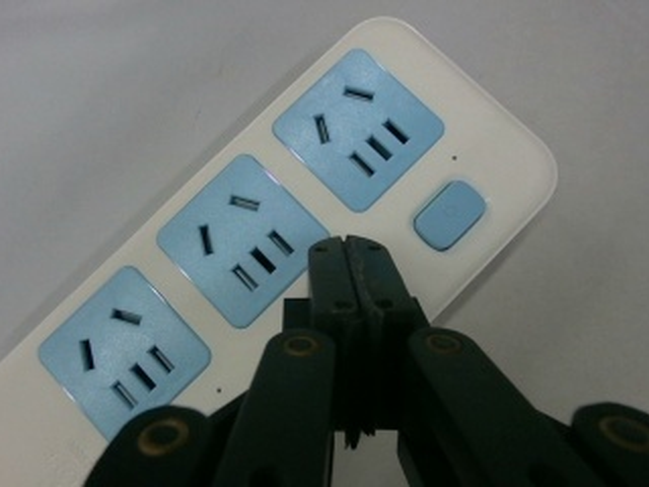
How far off is the power strip from whoever took this picture? No need to be exact.
about 12 cm

The blue switch button — how wide is it in reality? No need to be exact.
about 1 cm

how long the blue switch button is? No need to be exact.
about 2 cm

